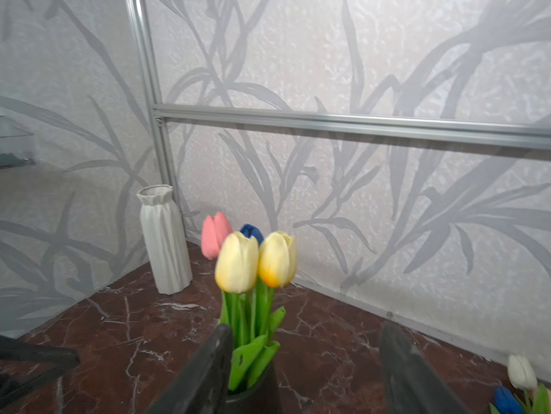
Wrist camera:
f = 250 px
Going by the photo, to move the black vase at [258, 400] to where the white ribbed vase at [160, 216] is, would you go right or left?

Left.

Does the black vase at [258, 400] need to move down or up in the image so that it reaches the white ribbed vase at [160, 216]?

Up.

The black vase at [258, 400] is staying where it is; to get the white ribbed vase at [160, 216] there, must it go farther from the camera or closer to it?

Closer.

